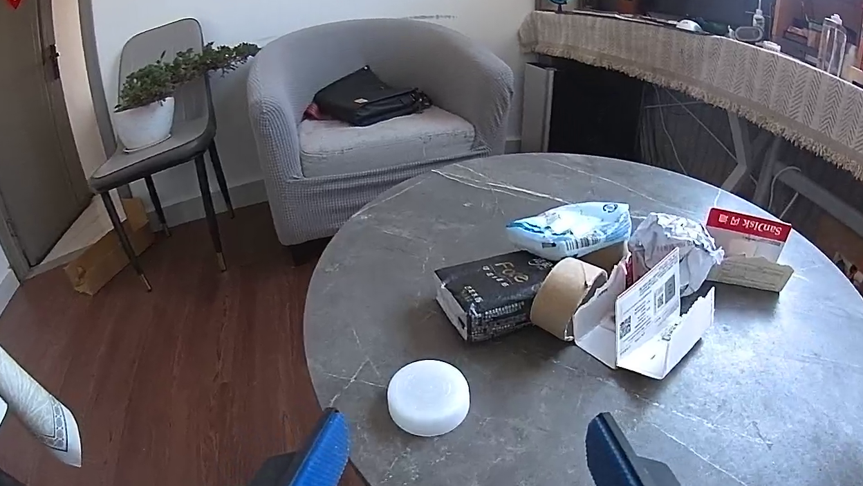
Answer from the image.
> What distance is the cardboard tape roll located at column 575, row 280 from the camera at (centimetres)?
Around 21.6 cm.
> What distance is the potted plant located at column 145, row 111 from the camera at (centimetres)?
Around 90.2 cm.
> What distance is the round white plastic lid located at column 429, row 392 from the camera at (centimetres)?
Around 19.8 cm.
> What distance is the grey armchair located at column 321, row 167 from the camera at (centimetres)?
Around 99.9 cm.
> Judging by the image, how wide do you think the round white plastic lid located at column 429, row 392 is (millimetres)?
Best guess: 39 mm.
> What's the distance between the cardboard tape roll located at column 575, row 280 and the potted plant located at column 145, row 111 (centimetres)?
They're about 133.9 cm apart.
